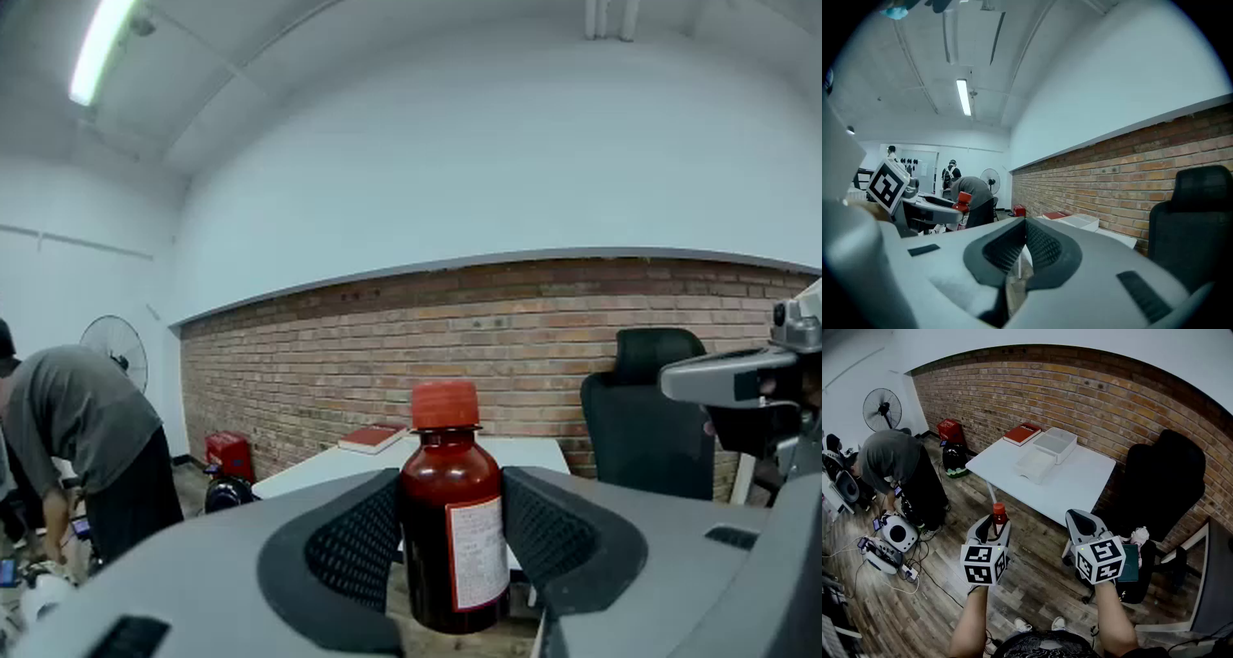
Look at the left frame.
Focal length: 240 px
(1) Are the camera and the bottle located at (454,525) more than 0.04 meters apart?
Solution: yep
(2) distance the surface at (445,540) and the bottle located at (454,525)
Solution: 0.007 meters
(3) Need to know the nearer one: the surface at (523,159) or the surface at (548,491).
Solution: the surface at (548,491)
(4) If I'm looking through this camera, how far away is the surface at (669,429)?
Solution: 0.451 meters
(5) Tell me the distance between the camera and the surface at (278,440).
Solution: 1.300 meters
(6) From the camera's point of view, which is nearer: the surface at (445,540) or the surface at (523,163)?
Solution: the surface at (445,540)
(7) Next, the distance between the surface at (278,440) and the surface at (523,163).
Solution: 1.809 meters
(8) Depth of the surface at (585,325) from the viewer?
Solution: 0.752 meters
